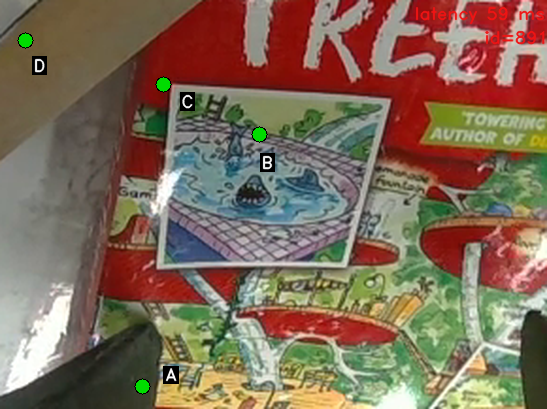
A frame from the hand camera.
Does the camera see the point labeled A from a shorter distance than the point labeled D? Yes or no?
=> No
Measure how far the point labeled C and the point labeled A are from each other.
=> 2.3 in
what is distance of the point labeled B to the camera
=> 5.0 in
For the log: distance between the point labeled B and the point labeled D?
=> 1.5 in
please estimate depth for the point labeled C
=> 4.7 in
